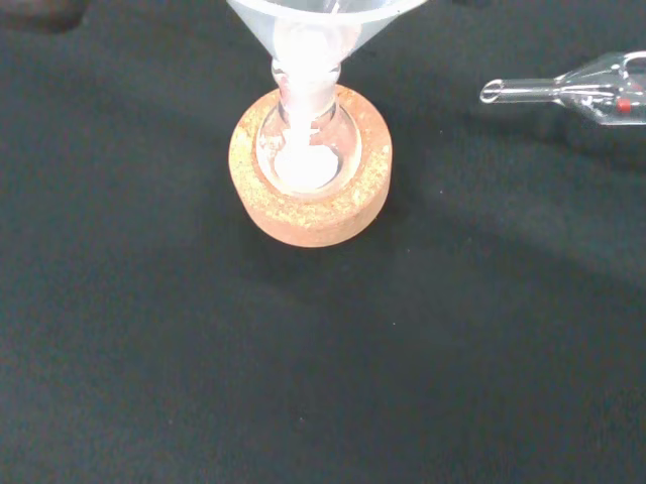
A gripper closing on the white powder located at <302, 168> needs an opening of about 29mm.
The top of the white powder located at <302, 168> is 43mm above the tabletop.
